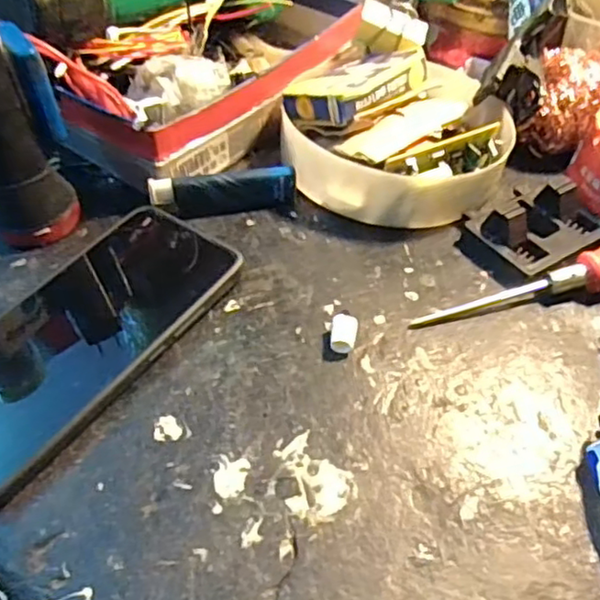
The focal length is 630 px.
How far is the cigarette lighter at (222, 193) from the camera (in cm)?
35.8
